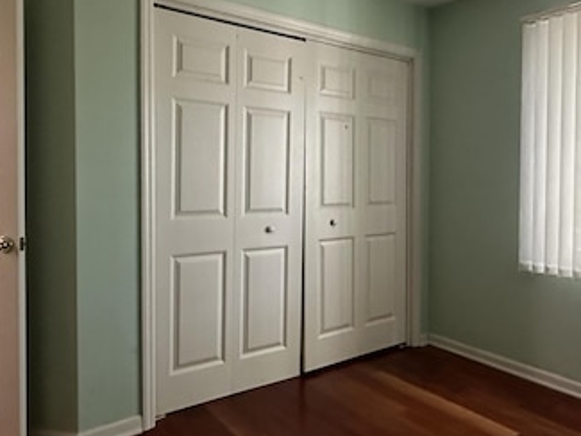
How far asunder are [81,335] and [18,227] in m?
0.52

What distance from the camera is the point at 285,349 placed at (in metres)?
2.84

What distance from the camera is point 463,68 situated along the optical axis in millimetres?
3089

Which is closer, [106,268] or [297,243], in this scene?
[106,268]

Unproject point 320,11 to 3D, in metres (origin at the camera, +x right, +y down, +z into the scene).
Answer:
(0.19, -1.24, 2.74)

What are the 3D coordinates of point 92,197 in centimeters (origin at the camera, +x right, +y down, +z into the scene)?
(-86, -10, 209)

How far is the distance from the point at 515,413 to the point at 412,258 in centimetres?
122

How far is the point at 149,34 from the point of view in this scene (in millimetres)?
2159

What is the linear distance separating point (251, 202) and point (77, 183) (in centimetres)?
90

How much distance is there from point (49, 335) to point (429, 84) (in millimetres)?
2798

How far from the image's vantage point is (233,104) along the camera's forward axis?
2494 mm

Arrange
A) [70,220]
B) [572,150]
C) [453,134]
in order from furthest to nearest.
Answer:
1. [453,134]
2. [572,150]
3. [70,220]

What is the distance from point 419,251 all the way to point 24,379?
2.46m

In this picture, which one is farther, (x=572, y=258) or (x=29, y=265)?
(x=572, y=258)

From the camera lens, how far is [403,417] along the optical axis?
2.42 m

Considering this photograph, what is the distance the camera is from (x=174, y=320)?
2.43 metres

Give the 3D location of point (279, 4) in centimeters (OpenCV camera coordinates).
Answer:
(-5, -120, 257)

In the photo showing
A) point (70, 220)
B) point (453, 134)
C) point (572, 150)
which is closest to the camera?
point (70, 220)

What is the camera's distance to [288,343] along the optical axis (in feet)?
9.34

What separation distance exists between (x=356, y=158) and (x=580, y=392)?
1.84 meters

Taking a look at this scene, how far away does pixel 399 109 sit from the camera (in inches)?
128

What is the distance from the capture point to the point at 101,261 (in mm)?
2137
